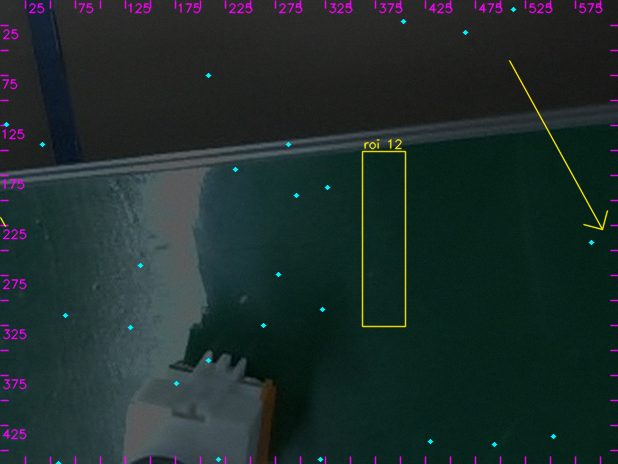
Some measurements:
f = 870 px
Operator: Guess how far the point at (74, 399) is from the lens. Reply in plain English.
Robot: I'd estimate 0.250 metres.
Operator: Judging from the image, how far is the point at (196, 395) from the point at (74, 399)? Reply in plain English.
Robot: Straight line: 0.048 metres.
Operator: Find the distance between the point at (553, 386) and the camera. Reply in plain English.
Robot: Approximately 0.222 metres.
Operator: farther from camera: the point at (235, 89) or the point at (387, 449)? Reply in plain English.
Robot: the point at (235, 89)
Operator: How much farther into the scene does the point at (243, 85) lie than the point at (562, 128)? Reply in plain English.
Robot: Roughly 0.084 metres.
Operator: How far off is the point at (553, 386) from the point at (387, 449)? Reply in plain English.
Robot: Approximately 0.046 metres.
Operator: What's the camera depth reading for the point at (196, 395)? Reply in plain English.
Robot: The depth is 0.222 metres.
